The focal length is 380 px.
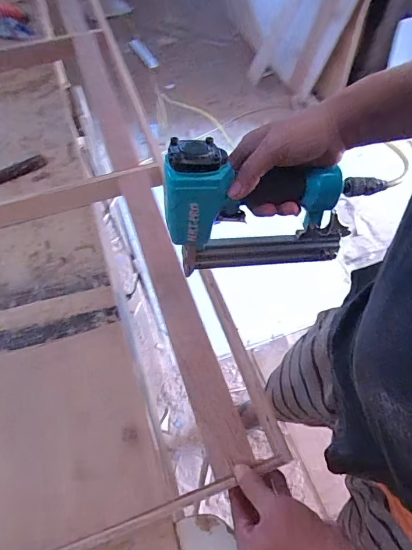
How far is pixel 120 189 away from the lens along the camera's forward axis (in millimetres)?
709

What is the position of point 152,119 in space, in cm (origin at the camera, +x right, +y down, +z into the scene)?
(-29.9, -87.0, 213.4)

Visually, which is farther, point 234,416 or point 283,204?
point 234,416

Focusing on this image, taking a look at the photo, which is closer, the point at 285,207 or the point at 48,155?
the point at 285,207

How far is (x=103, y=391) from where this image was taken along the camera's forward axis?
1.837 feet

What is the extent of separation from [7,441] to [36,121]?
0.70 metres

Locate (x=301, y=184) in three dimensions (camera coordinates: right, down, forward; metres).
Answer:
(0.103, -0.098, 0.413)

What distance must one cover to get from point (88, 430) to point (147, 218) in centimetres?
41.6

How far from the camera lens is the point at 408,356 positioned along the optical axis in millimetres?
261

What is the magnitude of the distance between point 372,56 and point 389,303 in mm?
2014

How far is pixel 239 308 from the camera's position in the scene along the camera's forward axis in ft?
4.90

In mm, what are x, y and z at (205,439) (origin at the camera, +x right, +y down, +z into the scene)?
(-1, 192, 445)

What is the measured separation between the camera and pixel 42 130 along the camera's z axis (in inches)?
34.58

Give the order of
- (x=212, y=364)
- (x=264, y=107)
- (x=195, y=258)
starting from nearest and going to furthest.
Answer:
(x=195, y=258) → (x=212, y=364) → (x=264, y=107)

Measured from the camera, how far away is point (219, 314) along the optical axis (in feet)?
1.79

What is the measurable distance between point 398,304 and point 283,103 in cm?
249.3

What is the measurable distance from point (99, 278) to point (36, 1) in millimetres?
1265

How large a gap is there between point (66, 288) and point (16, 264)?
0.11 m

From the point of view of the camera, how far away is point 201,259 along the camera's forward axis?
0.47 metres

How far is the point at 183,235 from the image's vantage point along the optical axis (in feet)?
1.36

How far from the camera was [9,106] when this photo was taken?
0.88 m

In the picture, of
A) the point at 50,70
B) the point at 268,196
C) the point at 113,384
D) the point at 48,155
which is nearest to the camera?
the point at 268,196

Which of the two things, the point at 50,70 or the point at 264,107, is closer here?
the point at 50,70
